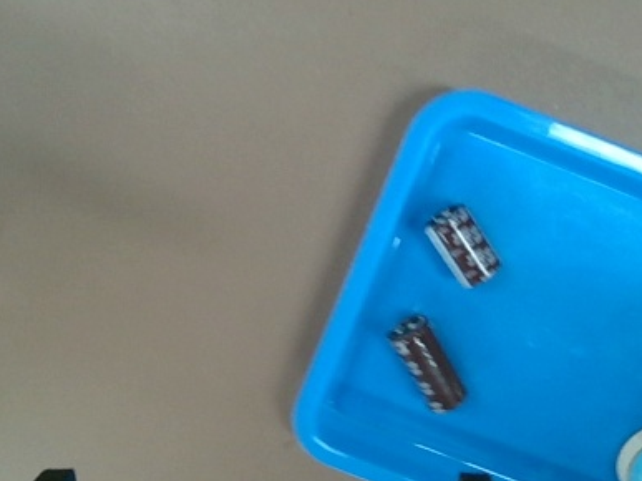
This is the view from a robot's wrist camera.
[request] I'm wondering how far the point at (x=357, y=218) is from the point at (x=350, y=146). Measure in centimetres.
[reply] around 4.7 cm
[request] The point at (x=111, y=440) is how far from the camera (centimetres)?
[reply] around 47.7 cm
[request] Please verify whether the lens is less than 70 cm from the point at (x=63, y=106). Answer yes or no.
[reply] yes
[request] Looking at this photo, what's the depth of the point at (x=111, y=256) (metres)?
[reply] around 0.445 m
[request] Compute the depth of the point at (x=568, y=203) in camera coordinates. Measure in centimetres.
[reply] around 41.4 cm
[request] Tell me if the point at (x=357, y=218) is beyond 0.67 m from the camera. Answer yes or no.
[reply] no
